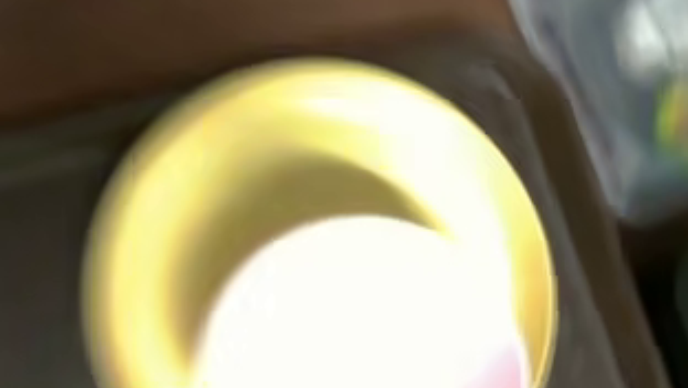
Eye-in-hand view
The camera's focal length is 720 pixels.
Operator: Is a yellow plate in the frame?
Robot: yes
Operator: The spot at <669, 1> is how far from the camera? (in cm) A rough figure will do. Digits only.
Robot: 35
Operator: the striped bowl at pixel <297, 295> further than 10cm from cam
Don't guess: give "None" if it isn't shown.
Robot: None
